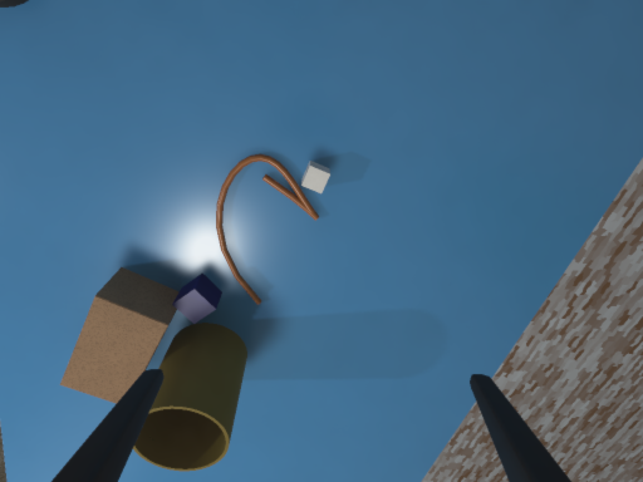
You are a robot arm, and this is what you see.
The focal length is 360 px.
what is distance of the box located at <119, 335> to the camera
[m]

From the lens, the box located at <119, 335> is about 0.337 meters away.

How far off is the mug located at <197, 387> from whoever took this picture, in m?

The mug located at <197, 387> has a depth from the camera of 0.322 meters.

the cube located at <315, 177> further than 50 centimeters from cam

no

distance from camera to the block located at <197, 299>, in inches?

Seen from the camera, the block located at <197, 299> lies at a depth of 13.7 inches.

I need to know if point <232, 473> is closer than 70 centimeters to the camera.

yes

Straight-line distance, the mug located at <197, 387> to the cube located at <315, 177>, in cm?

The distance of the mug located at <197, 387> from the cube located at <315, 177> is about 21.2 centimeters.

